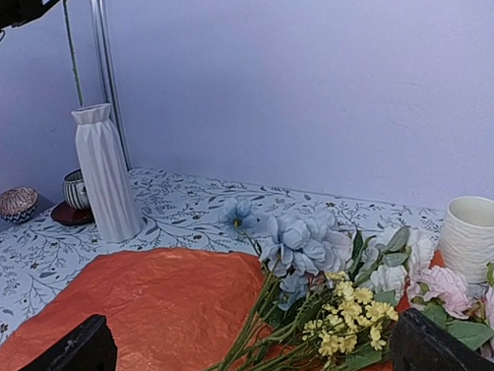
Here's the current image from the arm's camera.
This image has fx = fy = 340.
Prompt: If a banner gradually covered the image from the top down, which of the bouquet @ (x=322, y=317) or the cream mug would be hidden first?
Response: the cream mug

Prompt: A mislabeled point sits on the bouquet although it was supposed to mark the cream mug. Is the mistake an offset to the right or left?
Response: left

Prompt: When listing objects in order starting from the image's left edge, does the bouquet come after or before the gripper?
Response: after

Prompt: If this image were rotated 180 degrees, which side of the gripper would the cream mug be on, right or left?
Response: left

Prompt: Viewing this photo on a small screen that starts at the top and scrolls down, which of the bouquet or the cream mug comes into view last?
Response: the bouquet

